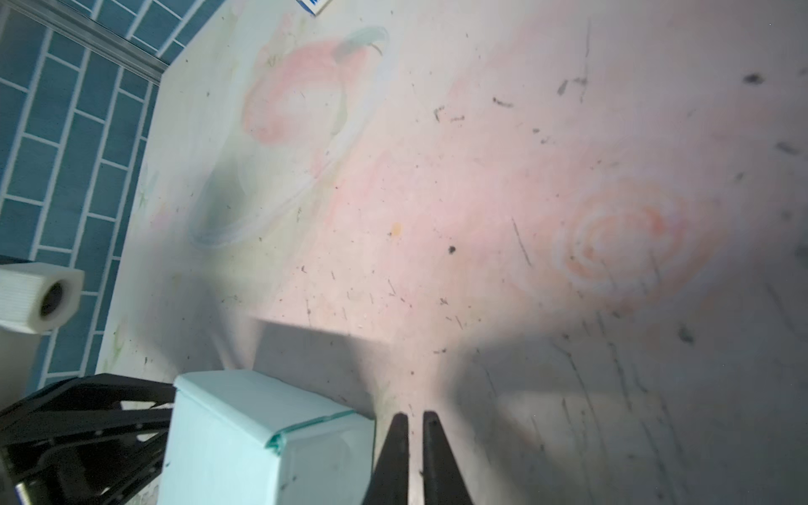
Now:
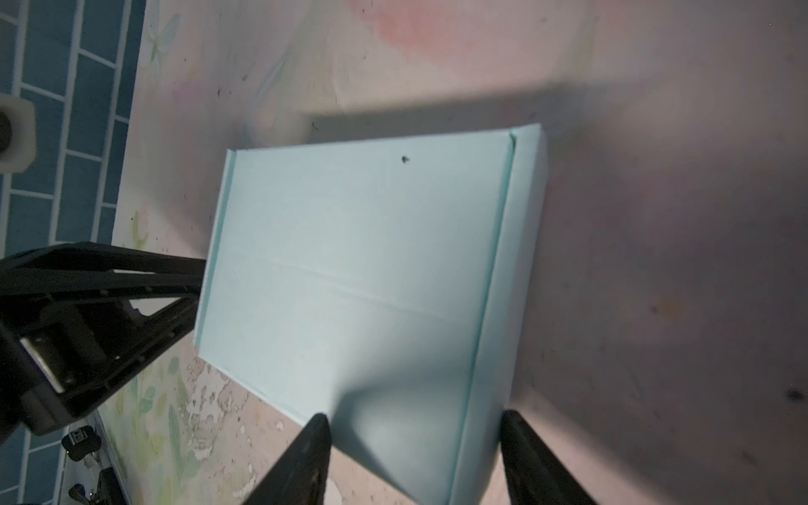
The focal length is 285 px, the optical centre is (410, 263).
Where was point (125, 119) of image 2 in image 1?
[118, 257]
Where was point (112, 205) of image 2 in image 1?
[101, 331]
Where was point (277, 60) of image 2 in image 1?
[210, 176]
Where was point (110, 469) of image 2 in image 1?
out of view
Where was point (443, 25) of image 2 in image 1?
[287, 125]
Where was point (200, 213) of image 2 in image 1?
[161, 304]
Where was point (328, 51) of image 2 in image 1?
[235, 160]
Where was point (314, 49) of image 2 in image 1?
[228, 162]
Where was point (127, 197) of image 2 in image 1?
[113, 317]
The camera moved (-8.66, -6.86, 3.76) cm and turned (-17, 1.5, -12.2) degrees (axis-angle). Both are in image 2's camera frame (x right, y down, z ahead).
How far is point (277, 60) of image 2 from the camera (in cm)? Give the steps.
Match in image 1: (210, 176)
Lens distortion: small, but non-square pixels can throw off triangulation
Estimated depth ≈ 21.1 cm
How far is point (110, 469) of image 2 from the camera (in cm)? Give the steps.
Match in image 1: out of view, so can't triangulate
Estimated depth ≈ 37.3 cm
